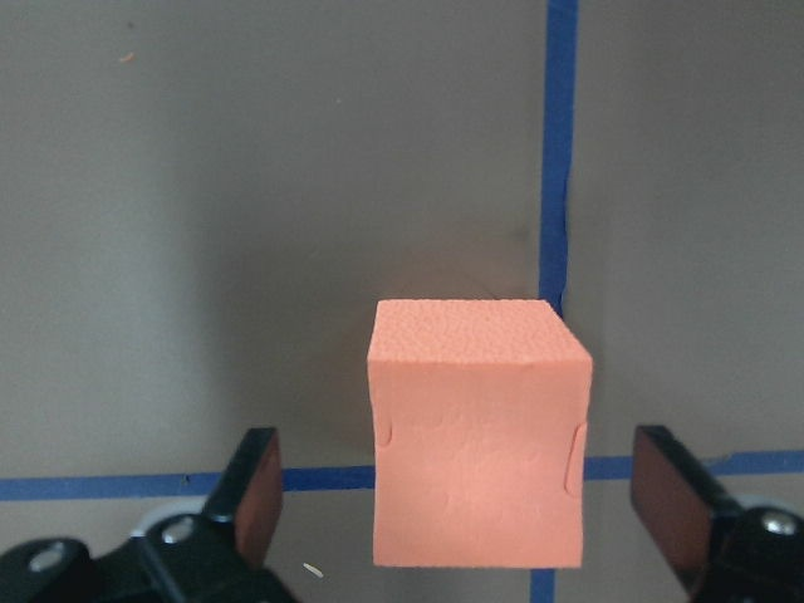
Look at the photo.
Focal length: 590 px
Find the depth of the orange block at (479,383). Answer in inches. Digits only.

6.1

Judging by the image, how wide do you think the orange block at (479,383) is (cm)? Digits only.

5.6

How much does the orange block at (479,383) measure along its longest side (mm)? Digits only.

84

